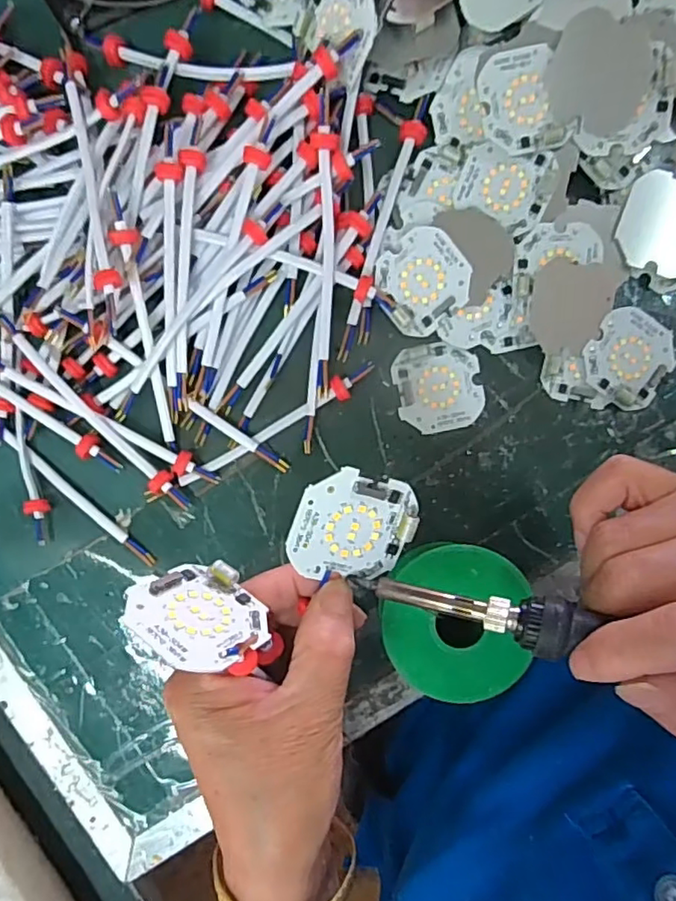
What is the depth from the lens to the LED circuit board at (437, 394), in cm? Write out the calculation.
Edges: (395, 388), (483, 388)
Physical size parallel to the image plane: about 4.8 cm
Size in the image = 483 - 395 = 88 px
Focal length: about 600 px
Distance from the camera = focal length * physical size / size in the image = 600 * 4.8 / 88 = 32.7 cm
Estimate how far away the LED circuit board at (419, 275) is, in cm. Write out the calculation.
Edges: (424, 225), (424, 337)
Physical size parallel to the image plane: about 5.9 cm
Size in the image = 337 - 225 = 112 px
Distance from the camera = focal length * physical size / size in the image = 600 * 5.9 / 112 = 31.6 cm
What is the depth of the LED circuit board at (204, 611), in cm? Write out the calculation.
Edges: (120, 618), (267, 618)
Physical size parallel to the image plane: about 5.2 cm
Size in the image = 267 - 120 = 147 px
Distance from the camera = focal length * physical size / size in the image = 600 * 5.2 / 147 = 21.2 cm
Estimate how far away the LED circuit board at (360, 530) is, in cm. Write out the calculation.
Edges: (291, 524), (418, 524)
Physical size parallel to the image plane: about 4.9 cm
Size in the image = 418 - 291 = 127 px
Distance from the camera = focal length * physical size / size in the image = 600 * 4.9 / 127 = 23.1 cm
